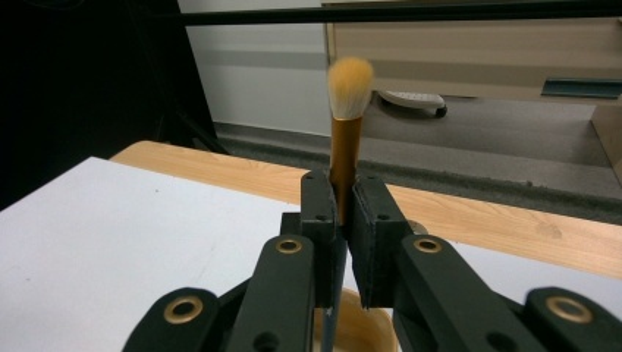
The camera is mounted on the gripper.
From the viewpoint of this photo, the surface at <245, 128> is 1796mm away.
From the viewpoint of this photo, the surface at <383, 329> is 205mm away.
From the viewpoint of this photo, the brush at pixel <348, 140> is 91mm away.
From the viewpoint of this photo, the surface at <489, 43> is 1100mm away.
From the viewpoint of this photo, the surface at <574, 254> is 323mm away.
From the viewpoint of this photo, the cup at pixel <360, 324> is 229mm away.
